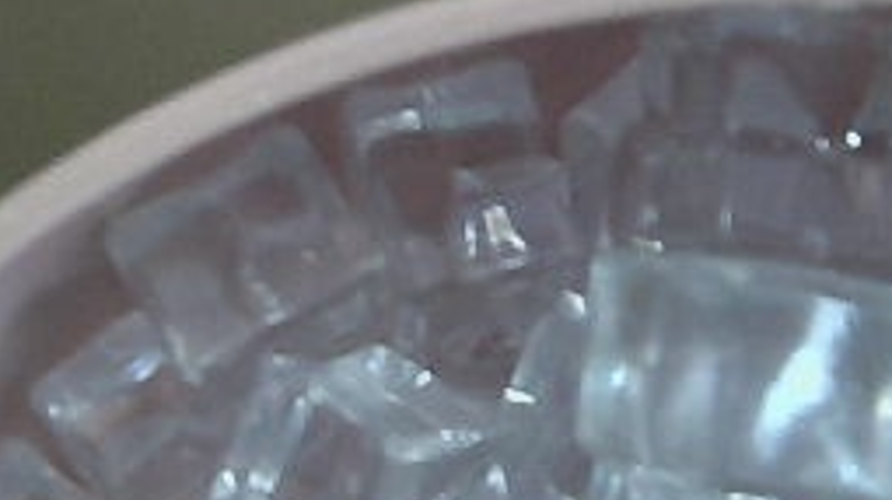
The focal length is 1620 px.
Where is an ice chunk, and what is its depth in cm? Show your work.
Position in the image: (253, 256)
Opposite edges: (159, 323), (351, 214)
Apparent size = sqrt((351 - 159)**2 + (323 - 214)**2) = 221 px
Actual size ~ 2.4 cm
Distance = focal length * actual size / apparent size = 1620 * 2.4 / 221 = 17.6 cm
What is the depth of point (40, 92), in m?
0.22
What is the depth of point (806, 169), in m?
0.16
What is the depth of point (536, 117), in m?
0.17
